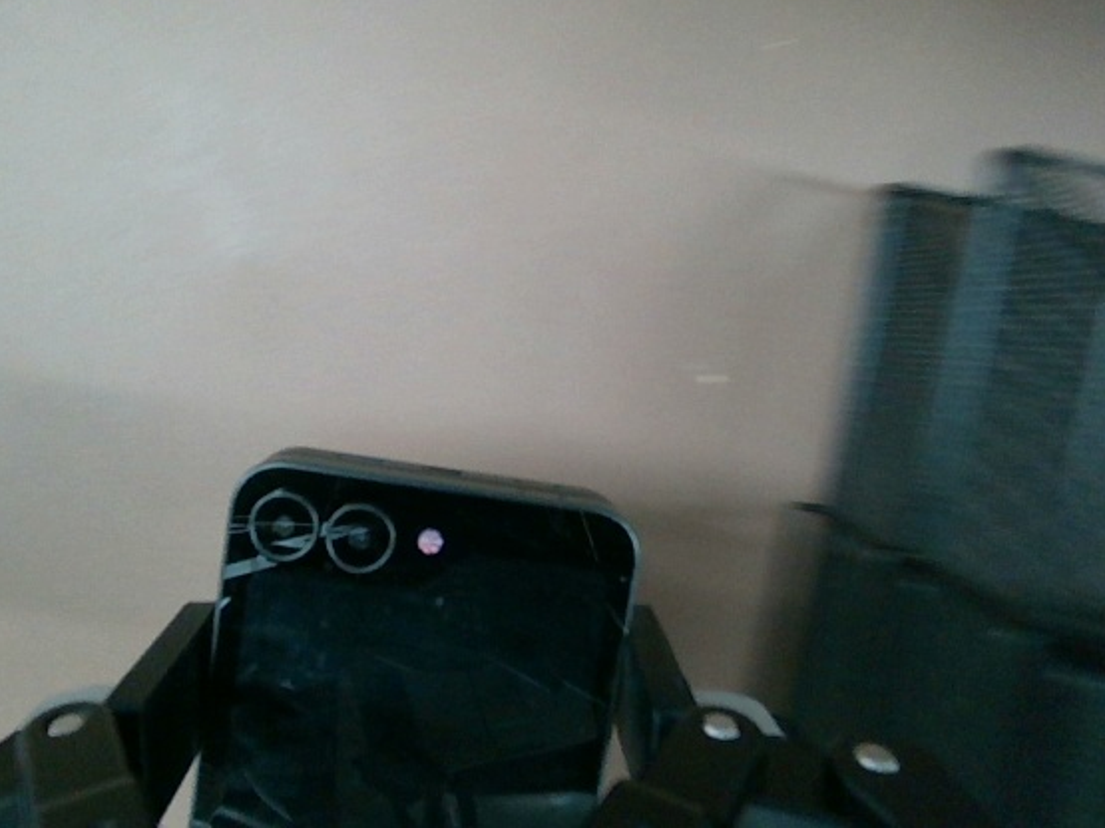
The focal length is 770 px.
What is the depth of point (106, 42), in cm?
29.3
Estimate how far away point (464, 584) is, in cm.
13.6
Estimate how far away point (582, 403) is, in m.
0.309
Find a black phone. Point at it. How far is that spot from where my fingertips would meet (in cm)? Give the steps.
Where the fingertips would meet: at (424, 633), depth ≈ 16.4 cm
Black phone: at (423, 620), depth ≈ 13.6 cm
Forward = object depth - fingertip depth = 13.6 - 16.4 = -2.8 cm
Right of the fingertips ≈ 0.2 cm
Down from the fingertips ≈ -1.2 cm
Straight-line distance = sqrt(forward^2 + right^2 + down^2) = sqrt((-2.8)^2 + 0.2^2 + (-1.2)^2) = 3.1 cm
